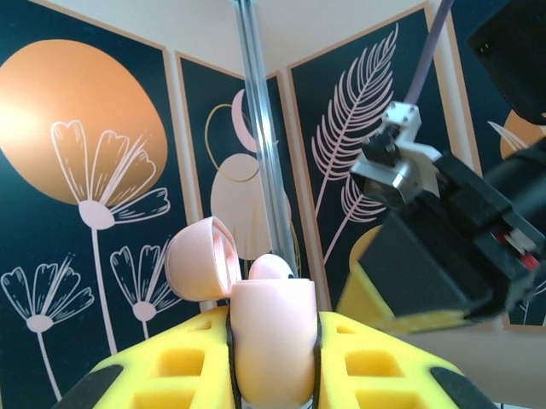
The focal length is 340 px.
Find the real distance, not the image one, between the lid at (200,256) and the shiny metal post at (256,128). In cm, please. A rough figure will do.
79
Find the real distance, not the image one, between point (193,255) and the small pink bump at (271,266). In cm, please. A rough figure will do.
2
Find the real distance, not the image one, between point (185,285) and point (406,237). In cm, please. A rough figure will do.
13
